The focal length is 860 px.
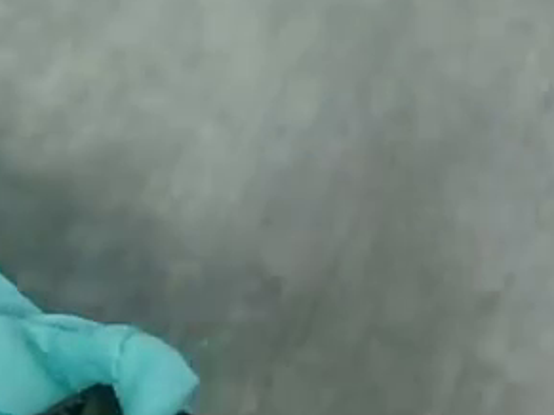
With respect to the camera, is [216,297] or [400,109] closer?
[216,297]

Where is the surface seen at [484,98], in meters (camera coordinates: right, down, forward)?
(0.067, -0.036, 0.294)

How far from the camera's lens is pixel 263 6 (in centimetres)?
26.8

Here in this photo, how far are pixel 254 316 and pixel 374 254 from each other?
4.4cm

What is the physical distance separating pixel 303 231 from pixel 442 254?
4.8 cm

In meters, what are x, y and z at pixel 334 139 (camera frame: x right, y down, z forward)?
(0.017, -0.021, 0.268)

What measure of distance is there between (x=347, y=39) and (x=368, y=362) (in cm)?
10.1

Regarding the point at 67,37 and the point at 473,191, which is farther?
the point at 473,191

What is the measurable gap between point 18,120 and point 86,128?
0.062 feet

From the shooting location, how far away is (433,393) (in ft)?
0.867

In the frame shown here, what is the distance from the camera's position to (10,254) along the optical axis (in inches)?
8.73

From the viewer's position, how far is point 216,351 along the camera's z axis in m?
0.239

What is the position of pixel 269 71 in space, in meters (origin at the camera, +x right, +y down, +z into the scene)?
(-0.003, -0.041, 0.264)

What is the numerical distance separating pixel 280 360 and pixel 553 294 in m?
0.099

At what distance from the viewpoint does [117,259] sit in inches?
9.16

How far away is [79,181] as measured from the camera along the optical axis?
0.233 m

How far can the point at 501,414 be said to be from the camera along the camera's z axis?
10.73 inches

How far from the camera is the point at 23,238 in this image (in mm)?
224

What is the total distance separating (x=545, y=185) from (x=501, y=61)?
0.044m

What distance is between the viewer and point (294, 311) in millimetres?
251
